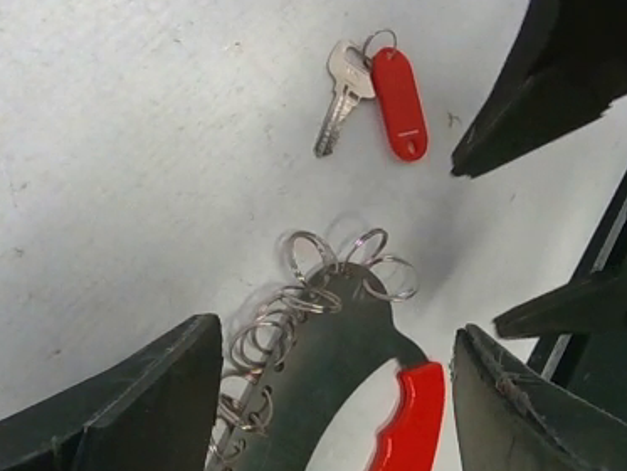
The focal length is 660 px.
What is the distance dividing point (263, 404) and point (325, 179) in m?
0.089

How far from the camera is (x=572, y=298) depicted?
0.209 metres

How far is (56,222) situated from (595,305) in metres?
0.170

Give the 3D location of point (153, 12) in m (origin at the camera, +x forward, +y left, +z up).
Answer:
(0.233, 0.055, 0.076)

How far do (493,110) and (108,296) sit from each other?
141 mm

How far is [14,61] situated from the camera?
208 millimetres

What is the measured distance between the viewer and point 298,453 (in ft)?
0.789

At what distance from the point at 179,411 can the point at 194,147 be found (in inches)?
5.28

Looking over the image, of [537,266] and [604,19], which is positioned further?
[537,266]

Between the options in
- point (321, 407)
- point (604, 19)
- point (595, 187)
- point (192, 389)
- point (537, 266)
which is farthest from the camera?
point (595, 187)

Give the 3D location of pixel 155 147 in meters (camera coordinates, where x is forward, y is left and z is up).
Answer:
(0.228, 0.053, 0.030)

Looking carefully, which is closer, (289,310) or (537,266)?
(289,310)

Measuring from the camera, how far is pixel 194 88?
23.7 centimetres

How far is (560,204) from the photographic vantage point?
1.093ft

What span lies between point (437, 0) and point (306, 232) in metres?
0.133

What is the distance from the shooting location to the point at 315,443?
244 mm

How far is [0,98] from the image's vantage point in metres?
0.205

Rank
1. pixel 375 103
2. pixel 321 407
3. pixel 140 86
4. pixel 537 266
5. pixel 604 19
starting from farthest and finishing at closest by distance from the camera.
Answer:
1. pixel 537 266
2. pixel 375 103
3. pixel 321 407
4. pixel 140 86
5. pixel 604 19

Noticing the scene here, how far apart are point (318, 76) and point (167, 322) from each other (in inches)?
4.45

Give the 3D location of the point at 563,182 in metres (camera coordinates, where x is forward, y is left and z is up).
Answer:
(0.337, -0.130, 0.028)

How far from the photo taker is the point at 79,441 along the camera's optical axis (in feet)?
0.265

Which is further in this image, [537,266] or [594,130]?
[594,130]

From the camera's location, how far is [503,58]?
12.70 inches
